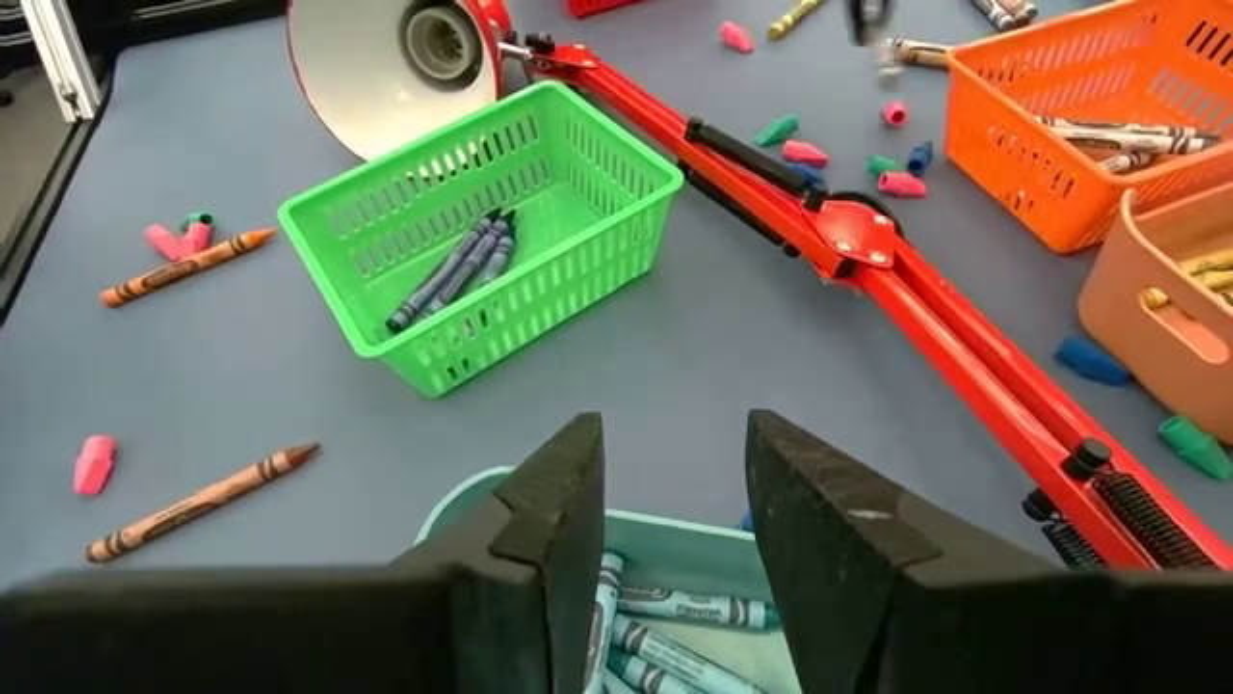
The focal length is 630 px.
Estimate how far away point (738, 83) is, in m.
0.407
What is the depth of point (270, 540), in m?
0.247
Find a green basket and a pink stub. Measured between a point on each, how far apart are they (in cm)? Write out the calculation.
Green basket: pixel (536, 157), depth: about 34.1 cm
Pink stub: pixel (97, 461), depth: about 26.6 cm
Offset in the image plane: about 23.6 cm
Depth offset = 34.1 - 26.6 = 7.5 cm
Distance = sqrt(offset in the image plane^2 + depth offset^2) = sqrt(23.6^2 + 7.5^2) = 24.8 cm
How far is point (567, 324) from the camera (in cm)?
29.9
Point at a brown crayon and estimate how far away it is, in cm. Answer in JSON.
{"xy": [203, 502], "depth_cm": 25.3}
